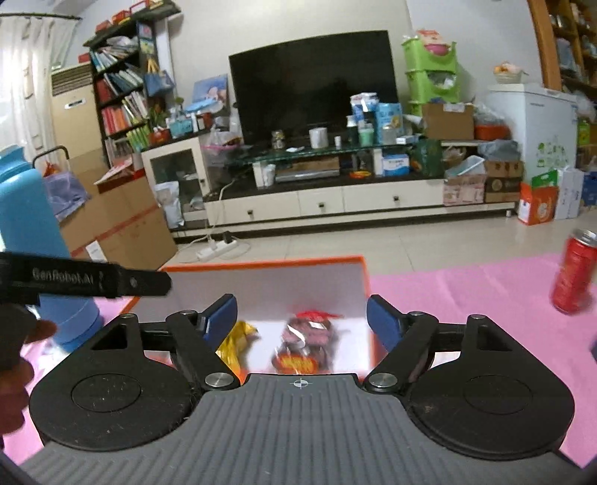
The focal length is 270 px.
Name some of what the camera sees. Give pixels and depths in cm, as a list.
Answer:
- box (261,266): 35.1 cm
- yellow bag (234,341): 33.5 cm

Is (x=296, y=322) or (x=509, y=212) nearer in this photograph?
(x=296, y=322)

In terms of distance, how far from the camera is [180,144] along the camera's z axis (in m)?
1.586

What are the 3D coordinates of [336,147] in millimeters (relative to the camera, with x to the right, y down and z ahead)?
(178, -484, 1500)

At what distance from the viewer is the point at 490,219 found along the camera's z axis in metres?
1.444

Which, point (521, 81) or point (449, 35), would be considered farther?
point (449, 35)

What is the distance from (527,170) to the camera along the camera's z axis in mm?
1261

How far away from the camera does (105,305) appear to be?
475 millimetres

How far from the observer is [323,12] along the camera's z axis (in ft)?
5.185

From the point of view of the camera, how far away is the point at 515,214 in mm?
1426

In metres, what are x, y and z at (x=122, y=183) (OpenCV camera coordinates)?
(-1.197, -0.335, 1.530)

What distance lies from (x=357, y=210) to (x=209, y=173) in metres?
0.945

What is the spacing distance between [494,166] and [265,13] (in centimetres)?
192.3

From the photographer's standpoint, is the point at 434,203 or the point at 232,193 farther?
the point at 232,193

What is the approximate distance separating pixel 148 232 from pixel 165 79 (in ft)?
4.143

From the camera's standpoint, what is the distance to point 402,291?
413 millimetres

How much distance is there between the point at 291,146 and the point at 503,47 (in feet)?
6.272

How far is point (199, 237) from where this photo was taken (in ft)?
5.803
